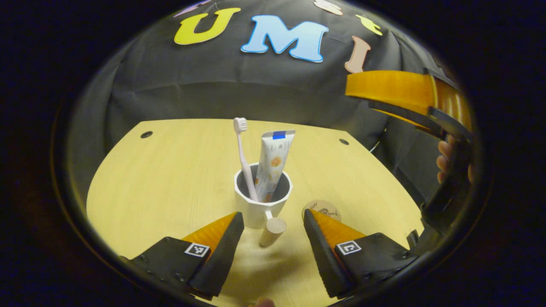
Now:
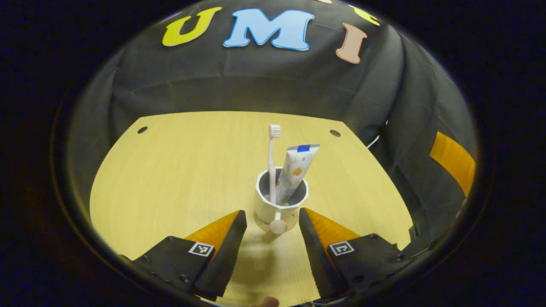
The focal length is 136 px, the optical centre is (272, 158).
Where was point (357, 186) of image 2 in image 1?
[376, 187]
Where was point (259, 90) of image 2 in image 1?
[274, 99]
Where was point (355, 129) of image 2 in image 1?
[358, 138]
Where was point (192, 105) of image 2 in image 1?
[201, 112]
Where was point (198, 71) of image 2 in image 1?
[212, 75]
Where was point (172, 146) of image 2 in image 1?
[185, 153]
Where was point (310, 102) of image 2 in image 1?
[320, 113]
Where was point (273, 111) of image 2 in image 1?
[286, 121]
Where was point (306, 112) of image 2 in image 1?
[315, 123]
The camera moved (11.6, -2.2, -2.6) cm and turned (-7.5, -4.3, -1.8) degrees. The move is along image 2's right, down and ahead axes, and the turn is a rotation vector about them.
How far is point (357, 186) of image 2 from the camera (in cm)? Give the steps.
Match in image 1: (376, 187)
Lens distortion: too large to triangulate
Depth ~ 40.0 cm
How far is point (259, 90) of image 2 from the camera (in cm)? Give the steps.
Match in image 1: (274, 99)
Lens distortion: too large to triangulate
Depth ~ 53.9 cm
